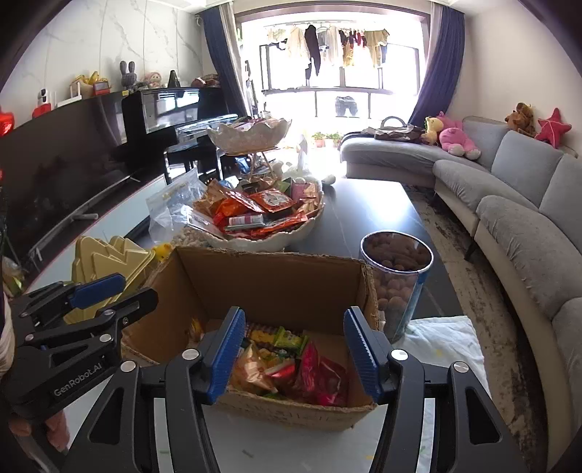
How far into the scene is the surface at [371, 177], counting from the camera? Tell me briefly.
The range from the camera to the surface at [371, 177] is 1659 millimeters.
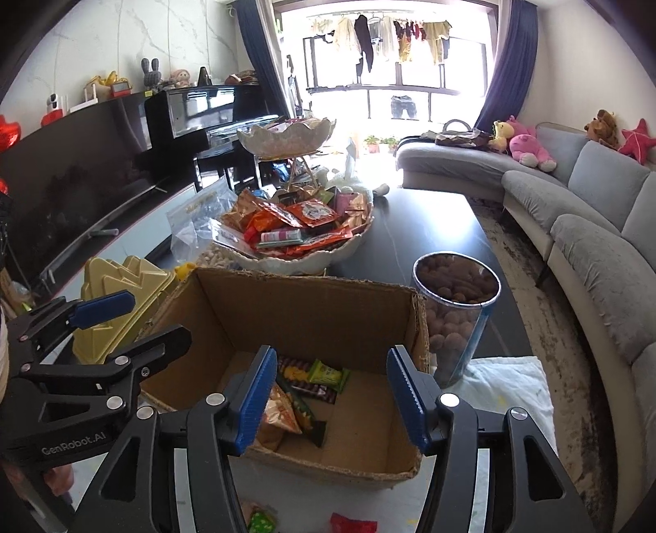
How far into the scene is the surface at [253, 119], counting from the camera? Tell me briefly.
The range from the camera to the surface at [253, 119] is 1626 millimeters.
